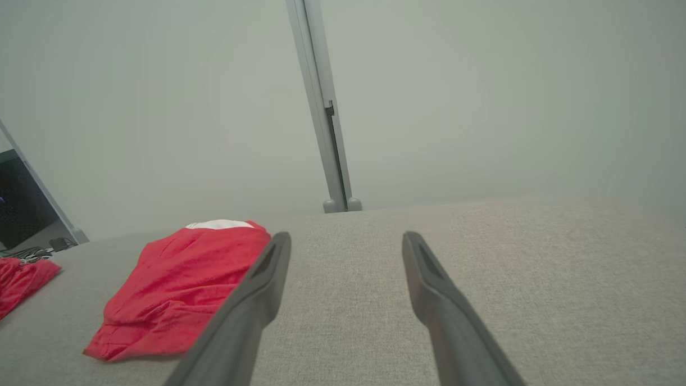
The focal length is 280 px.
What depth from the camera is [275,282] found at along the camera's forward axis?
0.268 feet

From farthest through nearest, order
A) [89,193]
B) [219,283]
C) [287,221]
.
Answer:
1. [89,193]
2. [287,221]
3. [219,283]

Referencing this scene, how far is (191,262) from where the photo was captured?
28.7 centimetres

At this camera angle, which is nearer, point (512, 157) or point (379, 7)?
point (379, 7)

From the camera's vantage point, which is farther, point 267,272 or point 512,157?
point 512,157

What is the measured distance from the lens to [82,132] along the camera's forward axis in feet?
2.600

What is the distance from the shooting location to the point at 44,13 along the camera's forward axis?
65.8 cm

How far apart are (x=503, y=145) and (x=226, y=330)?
74.8 cm

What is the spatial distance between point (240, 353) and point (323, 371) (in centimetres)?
18.0

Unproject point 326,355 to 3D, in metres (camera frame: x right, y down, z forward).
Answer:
(-0.014, 0.134, 0.218)

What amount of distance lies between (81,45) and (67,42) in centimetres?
4.0

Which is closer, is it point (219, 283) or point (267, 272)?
point (267, 272)

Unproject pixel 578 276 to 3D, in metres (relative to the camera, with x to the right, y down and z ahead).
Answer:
(0.226, 0.080, 0.256)

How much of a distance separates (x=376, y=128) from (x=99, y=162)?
84.2 cm

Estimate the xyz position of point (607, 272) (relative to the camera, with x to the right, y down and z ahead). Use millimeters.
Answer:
(255, 76, 255)

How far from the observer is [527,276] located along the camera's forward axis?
10.44 inches

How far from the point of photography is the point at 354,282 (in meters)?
0.291

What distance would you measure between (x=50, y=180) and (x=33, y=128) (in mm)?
177

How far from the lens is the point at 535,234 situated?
326mm

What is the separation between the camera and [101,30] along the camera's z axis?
666 millimetres

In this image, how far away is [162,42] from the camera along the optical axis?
66.7 cm

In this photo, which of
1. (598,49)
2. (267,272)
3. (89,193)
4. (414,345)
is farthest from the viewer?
(89,193)

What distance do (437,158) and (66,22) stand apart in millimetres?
973
